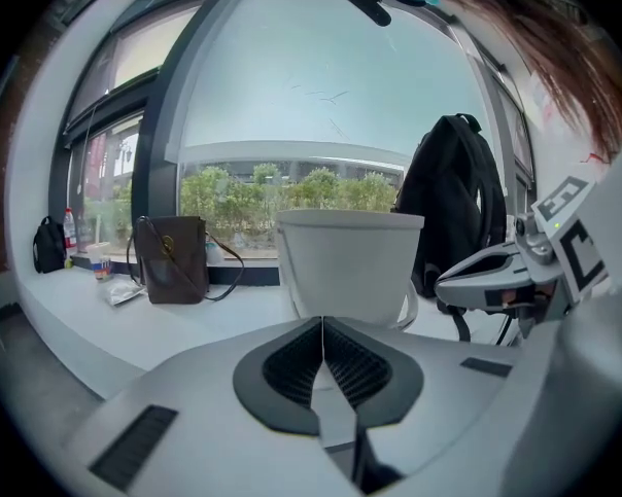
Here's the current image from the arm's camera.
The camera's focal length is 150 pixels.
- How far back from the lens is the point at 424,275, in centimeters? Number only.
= 29.0
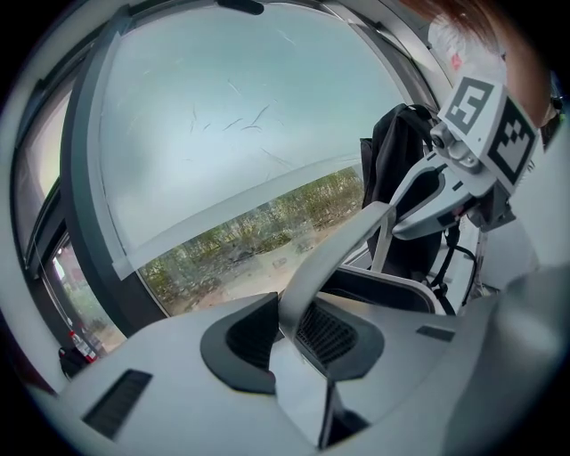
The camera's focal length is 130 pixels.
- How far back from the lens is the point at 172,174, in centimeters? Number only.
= 25.6
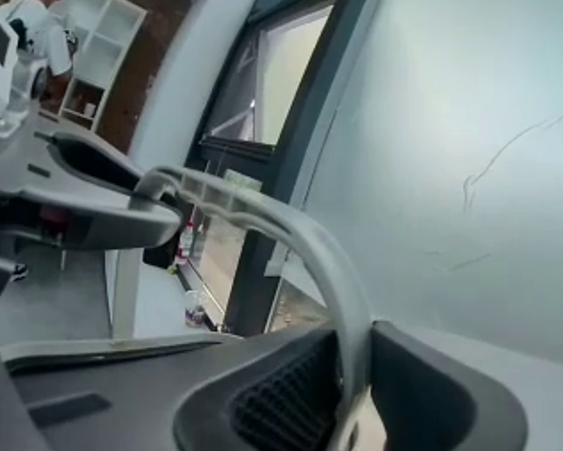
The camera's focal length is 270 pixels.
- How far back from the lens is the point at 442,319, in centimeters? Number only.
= 44.7
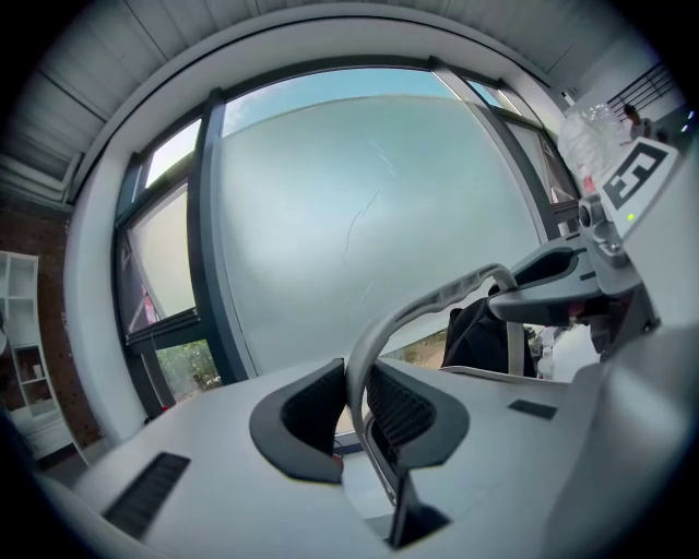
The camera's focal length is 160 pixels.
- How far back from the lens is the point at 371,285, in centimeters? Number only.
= 57.8
